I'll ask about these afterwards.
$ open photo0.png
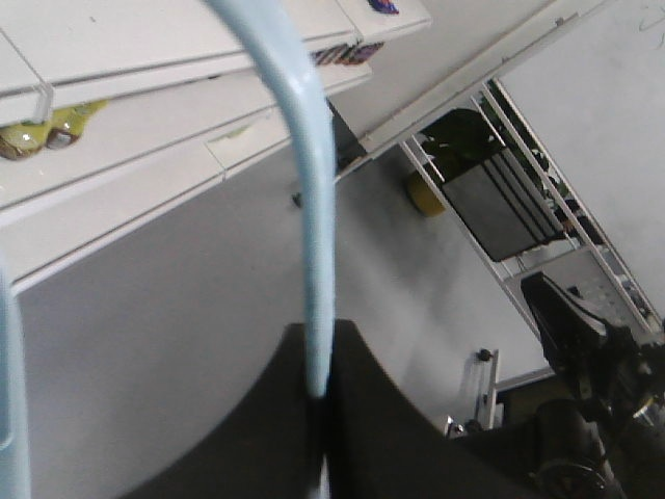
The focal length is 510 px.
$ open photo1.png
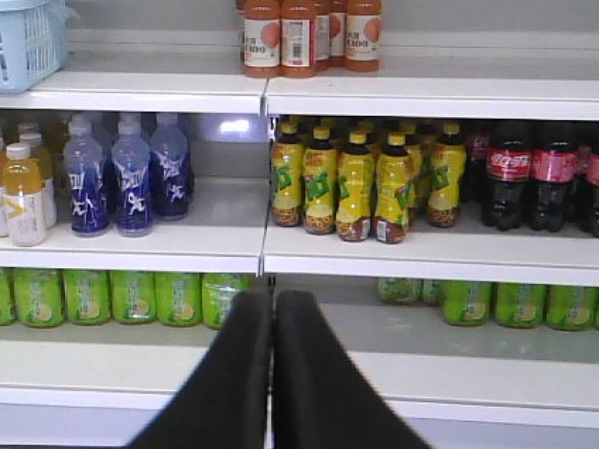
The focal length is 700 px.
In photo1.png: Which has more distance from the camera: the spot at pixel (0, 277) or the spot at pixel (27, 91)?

Looking at the spot at pixel (27, 91) and the spot at pixel (0, 277), the one further back is the spot at pixel (0, 277).

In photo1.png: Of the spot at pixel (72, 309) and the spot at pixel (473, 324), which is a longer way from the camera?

Between the spot at pixel (473, 324) and the spot at pixel (72, 309), the one that lies farther from the camera is the spot at pixel (473, 324).

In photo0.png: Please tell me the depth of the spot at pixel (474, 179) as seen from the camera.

The range from the camera to the spot at pixel (474, 179) is 1.96 m.

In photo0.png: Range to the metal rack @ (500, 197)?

From where the picture was taken, the metal rack @ (500, 197) is about 1.95 m away.

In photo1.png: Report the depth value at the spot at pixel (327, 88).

The spot at pixel (327, 88) lies at roughly 1.03 m from the camera.

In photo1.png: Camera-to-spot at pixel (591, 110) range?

The camera's distance to the spot at pixel (591, 110) comes out to 1.12 m.

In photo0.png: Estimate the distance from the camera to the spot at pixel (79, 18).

The distance between the lens and the spot at pixel (79, 18) is 0.53 m.

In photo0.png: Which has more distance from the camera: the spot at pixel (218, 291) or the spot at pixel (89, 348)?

As for the spot at pixel (89, 348) and the spot at pixel (218, 291), the farther away is the spot at pixel (218, 291).

